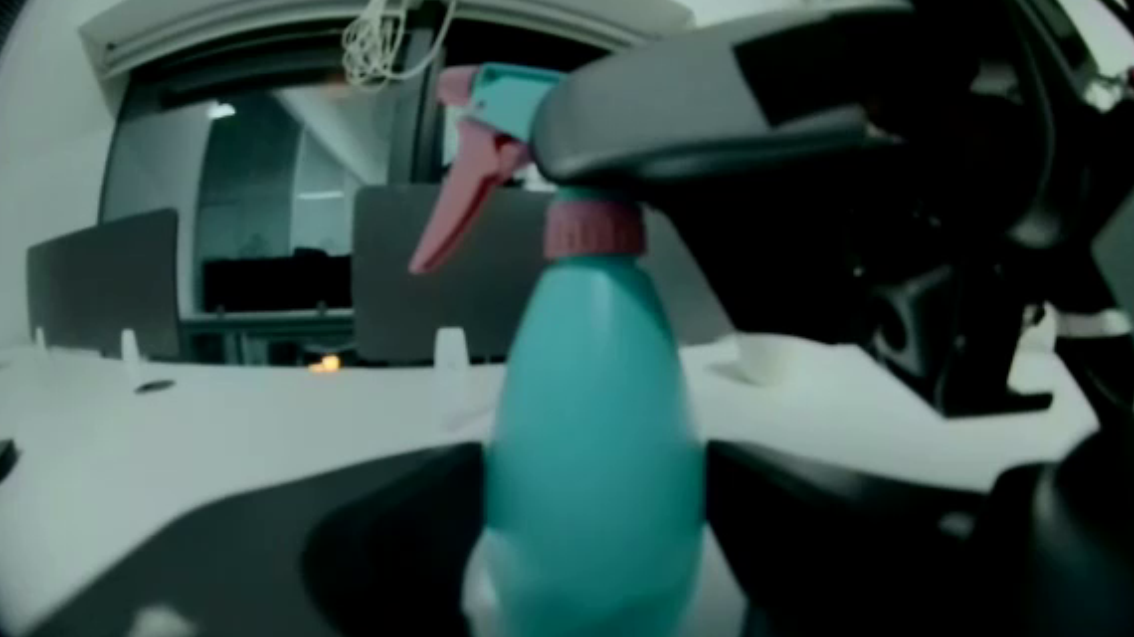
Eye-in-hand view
Query: Do you know how wide the pink collar is? Tell me briefly.
Result: Around 1.6 centimeters, I'd say.
Query: What's the depth of the bottle in this frame? Tell me briefly.
Result: Close to 4.9 centimeters.
Query: Measure the pink collar for me, longest side. Tell me briefly.
Result: It comes to about 2.9 centimeters.
Query: Depth of the pink collar from the viewer? Tell me briefly.
Result: Approximately 7.9 centimeters.
Query: how far between the bottle at pixel (591, 464) and the pink collar at pixel (595, 229)
Tell me briefly.
Result: Estimated: 5.7 centimeters.
